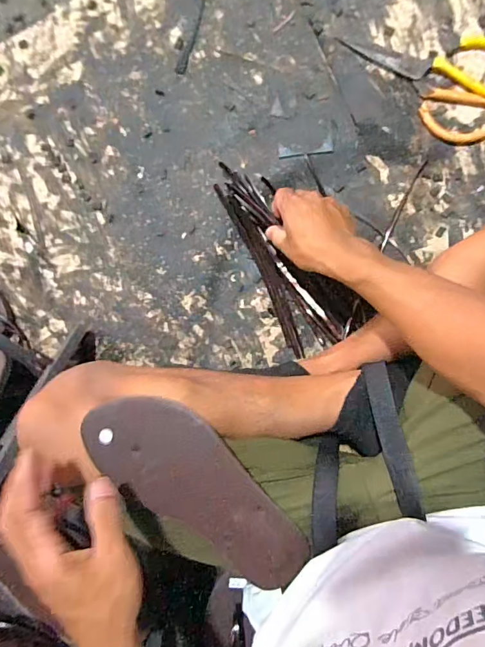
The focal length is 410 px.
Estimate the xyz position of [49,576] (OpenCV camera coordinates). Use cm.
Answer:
(-13.8, 18.4, 29.4)

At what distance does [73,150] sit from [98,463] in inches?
17.34

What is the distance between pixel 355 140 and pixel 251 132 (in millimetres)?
134

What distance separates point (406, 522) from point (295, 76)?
0.53 metres

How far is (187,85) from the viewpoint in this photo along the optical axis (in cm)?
57.9

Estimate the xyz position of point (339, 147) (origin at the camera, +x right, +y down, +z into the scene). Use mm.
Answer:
(127, -221, 543)

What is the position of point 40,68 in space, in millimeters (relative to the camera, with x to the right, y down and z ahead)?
(-267, -339, 614)

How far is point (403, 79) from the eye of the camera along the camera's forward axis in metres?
0.52

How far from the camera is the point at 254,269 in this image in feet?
1.88

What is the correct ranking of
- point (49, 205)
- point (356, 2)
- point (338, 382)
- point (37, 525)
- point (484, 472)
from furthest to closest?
1. point (49, 205)
2. point (356, 2)
3. point (338, 382)
4. point (484, 472)
5. point (37, 525)

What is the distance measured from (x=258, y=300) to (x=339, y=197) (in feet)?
0.56

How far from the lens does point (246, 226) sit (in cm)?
55.6

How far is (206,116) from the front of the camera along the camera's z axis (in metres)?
0.57

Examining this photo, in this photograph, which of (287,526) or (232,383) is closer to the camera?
(287,526)

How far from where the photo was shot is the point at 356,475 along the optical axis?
0.41 meters

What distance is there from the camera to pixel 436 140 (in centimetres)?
52.1

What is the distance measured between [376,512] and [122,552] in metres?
0.24

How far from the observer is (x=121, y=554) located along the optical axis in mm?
310

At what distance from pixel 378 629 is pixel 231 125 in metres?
0.56

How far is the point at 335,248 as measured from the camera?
0.43m

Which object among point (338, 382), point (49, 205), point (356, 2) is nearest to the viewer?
point (338, 382)

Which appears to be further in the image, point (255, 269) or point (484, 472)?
point (255, 269)

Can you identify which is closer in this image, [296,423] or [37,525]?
[37,525]
